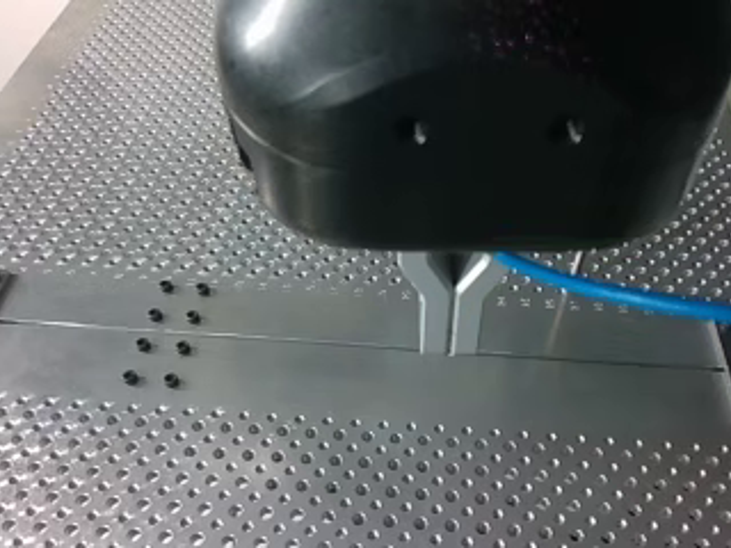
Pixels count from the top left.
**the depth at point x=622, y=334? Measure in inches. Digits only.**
21.4

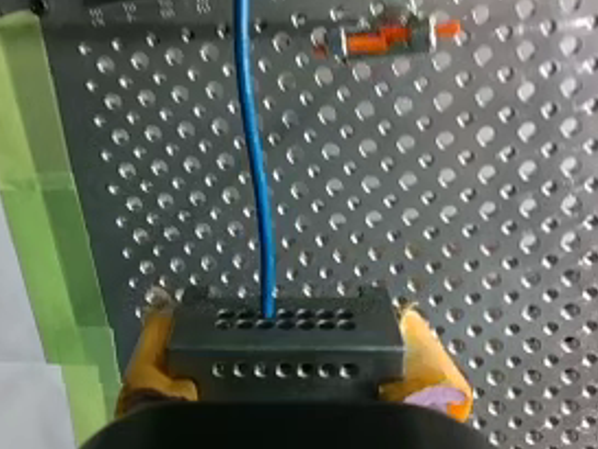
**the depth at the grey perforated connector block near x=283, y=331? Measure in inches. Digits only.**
4.6

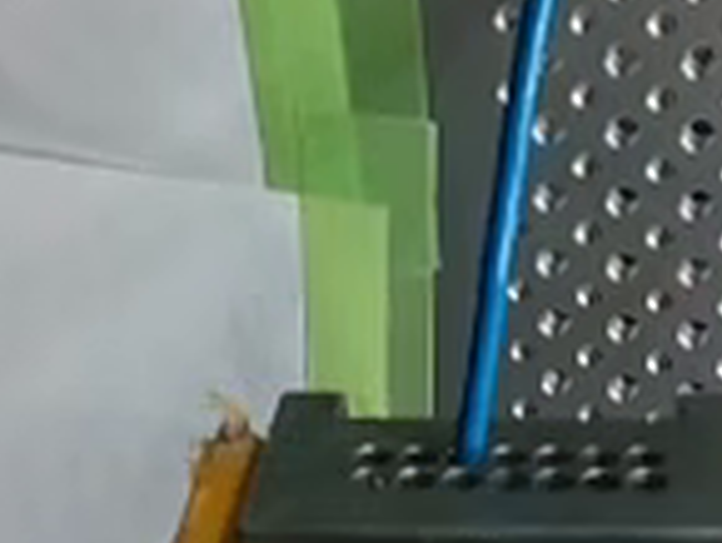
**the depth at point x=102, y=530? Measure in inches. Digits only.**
20.9

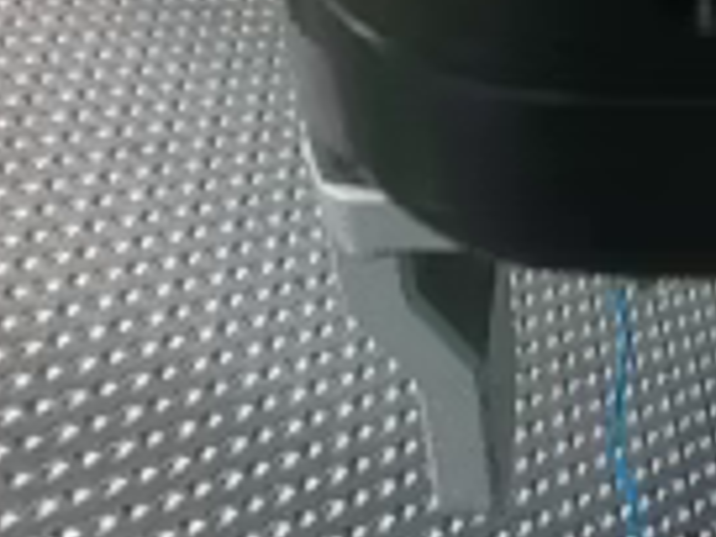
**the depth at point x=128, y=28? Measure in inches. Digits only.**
33.7

